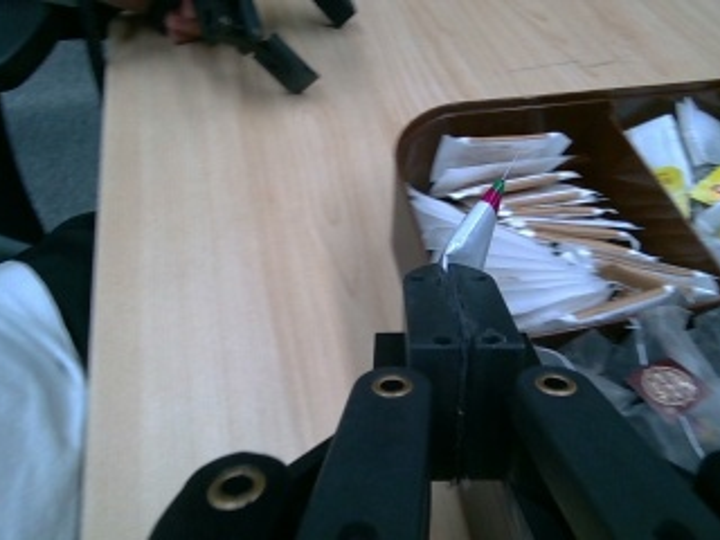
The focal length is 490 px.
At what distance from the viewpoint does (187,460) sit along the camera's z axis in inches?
8.25

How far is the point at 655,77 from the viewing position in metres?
0.36

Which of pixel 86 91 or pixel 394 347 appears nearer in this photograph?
pixel 394 347

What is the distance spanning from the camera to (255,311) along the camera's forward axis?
251 millimetres

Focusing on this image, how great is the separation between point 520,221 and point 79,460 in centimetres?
22.6

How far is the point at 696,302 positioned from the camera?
184 millimetres

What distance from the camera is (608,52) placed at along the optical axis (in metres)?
0.39

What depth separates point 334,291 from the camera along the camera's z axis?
256mm

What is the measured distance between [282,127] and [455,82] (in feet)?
0.44

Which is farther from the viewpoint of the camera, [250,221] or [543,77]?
[543,77]

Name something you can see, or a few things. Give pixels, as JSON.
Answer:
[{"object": "slim white sachet", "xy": [473, 232]}]

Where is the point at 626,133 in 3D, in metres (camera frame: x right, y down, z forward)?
(0.150, -0.077, 0.261)

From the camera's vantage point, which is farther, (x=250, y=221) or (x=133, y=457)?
(x=250, y=221)

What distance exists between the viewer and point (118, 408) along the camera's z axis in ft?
0.73

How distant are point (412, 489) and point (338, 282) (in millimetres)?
208

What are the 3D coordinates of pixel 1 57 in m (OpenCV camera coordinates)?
(-0.220, -0.131, 0.321)

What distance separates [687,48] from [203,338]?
1.451 feet

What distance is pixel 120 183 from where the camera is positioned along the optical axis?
1.002ft
